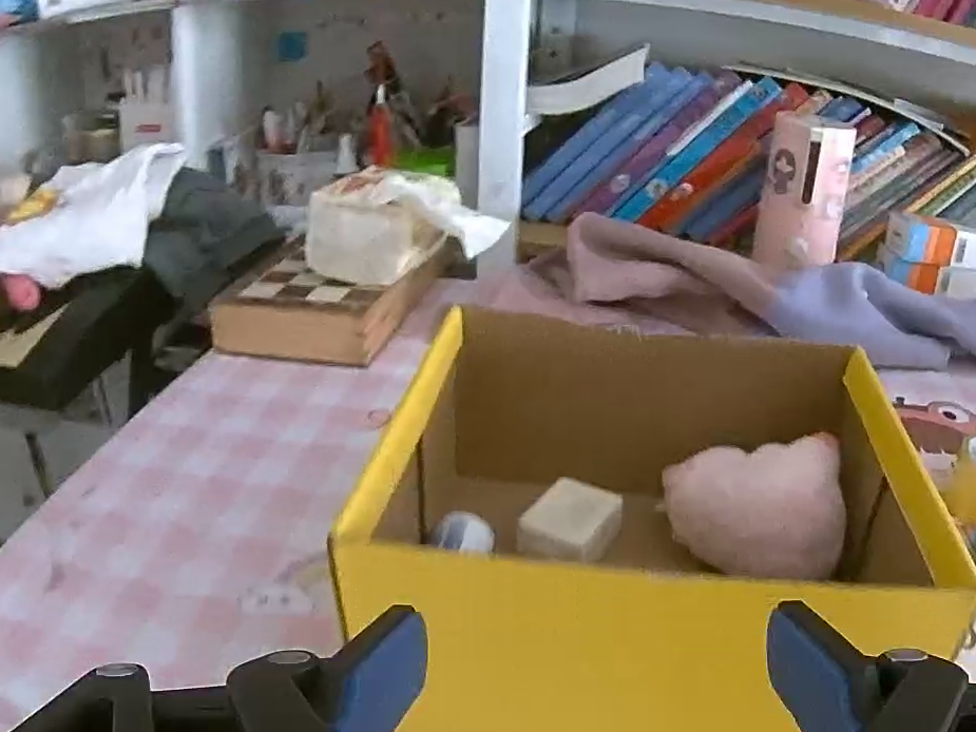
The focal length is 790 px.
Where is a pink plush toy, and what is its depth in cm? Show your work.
Position in the image: (757, 508)
Edge pixels: (669, 524), (844, 503)
Span in pixels = √((844 − 669)² + (524 − 503)²) = 176 px
True span ≈ 9.6 cm
Distance = focal length × true span / span in pixels = 790 × 9.6 / 176 = 43.1 cm
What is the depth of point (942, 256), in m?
0.74
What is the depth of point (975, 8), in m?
0.65
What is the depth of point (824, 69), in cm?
85.2
